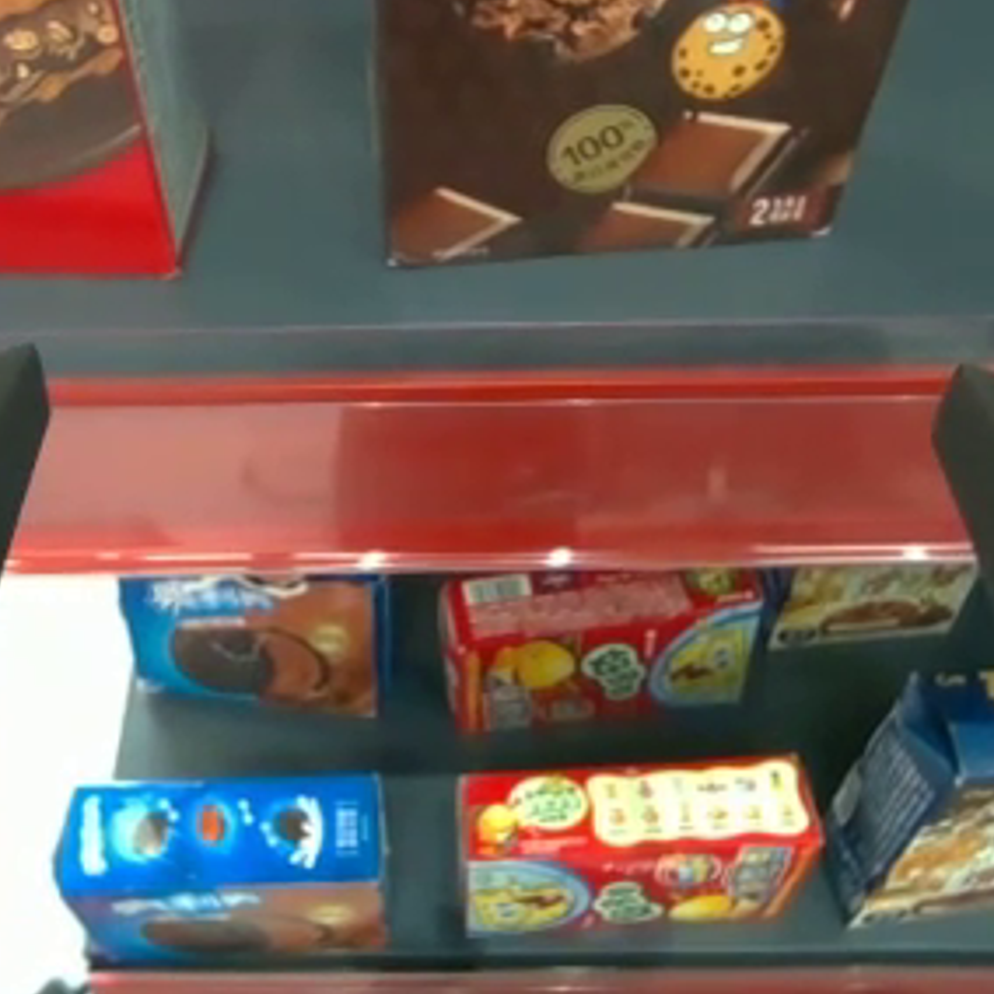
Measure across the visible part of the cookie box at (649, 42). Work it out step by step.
Actual size: about 8.1 cm
Edge pixels: (376, 42), (894, 42)
Size in the image = 894 - 376 = 518 px
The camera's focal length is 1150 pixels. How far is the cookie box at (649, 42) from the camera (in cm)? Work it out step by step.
Distance from the camera = focal length * actual size / size in the image = 1150 * 8.1 / 518 = 18.0 cm
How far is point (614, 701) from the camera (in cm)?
53.1
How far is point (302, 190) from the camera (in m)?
0.234
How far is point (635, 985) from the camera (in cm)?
48.1
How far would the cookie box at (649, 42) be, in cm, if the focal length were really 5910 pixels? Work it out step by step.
Distance from the camera = focal length * actual size / size in the image = 5910 * 8.1 / 518 = 92.4 cm
